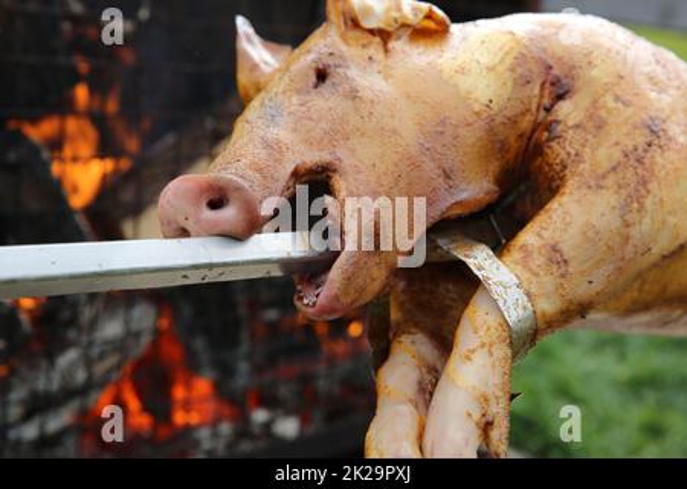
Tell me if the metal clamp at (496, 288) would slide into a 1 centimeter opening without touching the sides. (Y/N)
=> N
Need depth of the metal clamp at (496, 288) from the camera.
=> 109.1 centimeters, roughly.
